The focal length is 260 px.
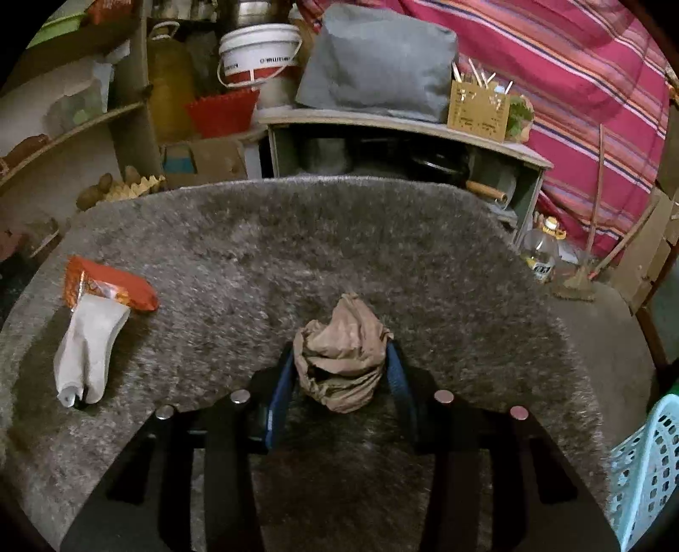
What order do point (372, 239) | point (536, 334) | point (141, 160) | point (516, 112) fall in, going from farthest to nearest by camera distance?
point (141, 160) > point (516, 112) > point (372, 239) > point (536, 334)

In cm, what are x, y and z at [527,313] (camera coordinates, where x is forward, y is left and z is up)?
(16.5, -14.5, -2.7)

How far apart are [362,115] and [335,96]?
172 millimetres

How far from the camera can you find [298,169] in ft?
2.526

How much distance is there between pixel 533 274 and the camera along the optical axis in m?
0.202

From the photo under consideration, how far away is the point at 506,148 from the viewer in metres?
0.469

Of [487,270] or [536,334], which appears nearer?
[536,334]

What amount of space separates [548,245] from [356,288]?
95.2 centimetres

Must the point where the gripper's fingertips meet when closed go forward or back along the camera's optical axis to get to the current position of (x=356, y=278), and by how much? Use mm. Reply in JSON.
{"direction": "forward", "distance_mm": 70}

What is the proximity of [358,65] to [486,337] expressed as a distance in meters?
0.715

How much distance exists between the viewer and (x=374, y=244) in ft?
0.756

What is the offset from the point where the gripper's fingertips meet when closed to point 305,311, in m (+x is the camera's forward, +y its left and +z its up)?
(0.047, 0.025, 0.015)

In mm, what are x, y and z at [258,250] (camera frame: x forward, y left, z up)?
(228, 74, 26)

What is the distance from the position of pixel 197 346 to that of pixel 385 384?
123 millimetres

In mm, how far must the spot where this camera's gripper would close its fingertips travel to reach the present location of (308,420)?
42

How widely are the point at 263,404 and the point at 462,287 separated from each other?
0.170 m

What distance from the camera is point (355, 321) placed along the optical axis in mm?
115

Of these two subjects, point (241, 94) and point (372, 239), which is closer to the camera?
point (372, 239)

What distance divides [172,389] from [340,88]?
810 millimetres

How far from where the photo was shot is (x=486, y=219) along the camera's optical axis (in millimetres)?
264

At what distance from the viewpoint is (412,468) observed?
100mm

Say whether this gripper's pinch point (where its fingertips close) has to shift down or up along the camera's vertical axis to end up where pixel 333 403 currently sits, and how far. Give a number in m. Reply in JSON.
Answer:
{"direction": "down", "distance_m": 0.020}

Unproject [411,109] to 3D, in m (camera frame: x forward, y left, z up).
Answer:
(0.560, -0.185, 0.444)

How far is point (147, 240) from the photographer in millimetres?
246

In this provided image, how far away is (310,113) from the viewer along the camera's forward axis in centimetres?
61.3

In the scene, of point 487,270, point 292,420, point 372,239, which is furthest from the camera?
point 372,239

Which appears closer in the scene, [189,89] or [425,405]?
[425,405]
